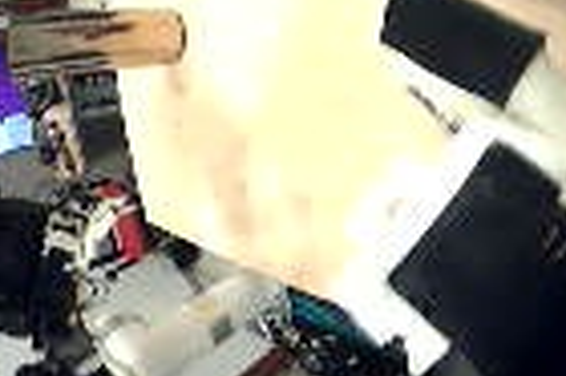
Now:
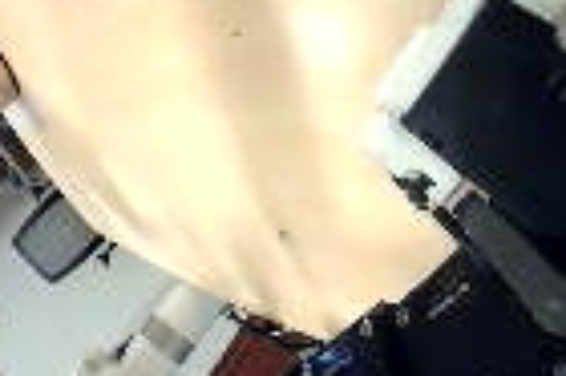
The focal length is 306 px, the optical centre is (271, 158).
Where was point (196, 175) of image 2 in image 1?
[363, 118]
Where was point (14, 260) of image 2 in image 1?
hidden
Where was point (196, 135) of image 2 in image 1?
[383, 85]
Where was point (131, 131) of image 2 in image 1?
[319, 86]
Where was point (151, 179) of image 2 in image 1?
[308, 130]
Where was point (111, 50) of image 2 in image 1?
[343, 27]
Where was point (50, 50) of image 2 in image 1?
[270, 22]
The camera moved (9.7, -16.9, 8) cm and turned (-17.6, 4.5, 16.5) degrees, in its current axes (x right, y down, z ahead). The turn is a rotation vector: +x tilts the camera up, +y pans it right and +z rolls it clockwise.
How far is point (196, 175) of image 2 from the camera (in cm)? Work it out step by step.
Same point in image 1: (363, 118)
Lens distortion: small
Corrected for the turn = (363, 118) rotated by (17.6, -4.5, -16.5) degrees = (315, -6)
Parallax in y = -6 − 175 = -181 px
Pixels from centre = -6 − 158 = -164 px
Depth = (focal length × move down − pixels from centre × move ahead) ÷ parallax = (306 × (-16.9) − (-164) × 8) ÷ (-181) = (-5171.4 − (-1312)) ÷ (-181) = -3859.4 ÷ (-181) = 21.3 cm
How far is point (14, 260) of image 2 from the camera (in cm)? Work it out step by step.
Same point in image 1: hidden, so can't triangulate
Depth ≈ 176.9 cm
